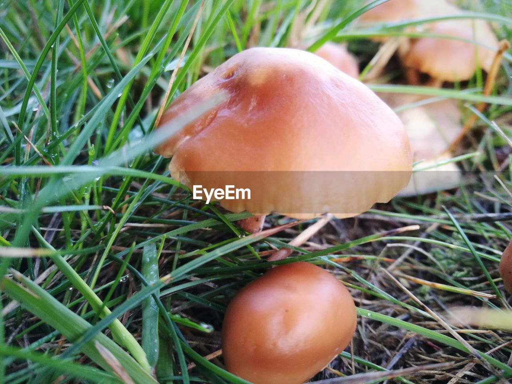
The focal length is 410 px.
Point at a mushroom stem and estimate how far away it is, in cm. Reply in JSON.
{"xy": [301, 239], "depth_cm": 8.2}
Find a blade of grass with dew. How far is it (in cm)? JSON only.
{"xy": [98, 305], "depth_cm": 5.8}
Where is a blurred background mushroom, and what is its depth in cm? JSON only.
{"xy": [429, 140], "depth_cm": 12.5}
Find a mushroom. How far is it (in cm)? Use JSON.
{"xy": [291, 137], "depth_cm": 6.1}
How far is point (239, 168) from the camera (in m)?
0.061
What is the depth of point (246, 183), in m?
0.061
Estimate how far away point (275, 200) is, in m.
0.062
